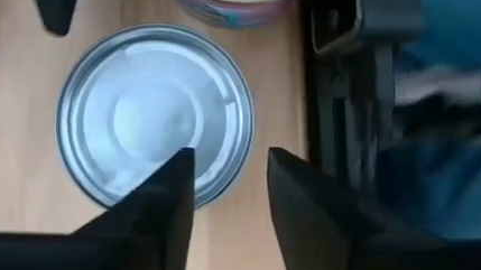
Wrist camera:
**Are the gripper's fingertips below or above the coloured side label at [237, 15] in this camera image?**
below

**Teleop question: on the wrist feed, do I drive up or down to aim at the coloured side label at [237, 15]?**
up

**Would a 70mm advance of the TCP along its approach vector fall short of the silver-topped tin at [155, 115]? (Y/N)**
N

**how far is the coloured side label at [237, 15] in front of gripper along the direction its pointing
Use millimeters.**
74mm

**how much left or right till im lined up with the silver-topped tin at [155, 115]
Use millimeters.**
left 24mm

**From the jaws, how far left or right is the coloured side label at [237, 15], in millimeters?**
right 11mm

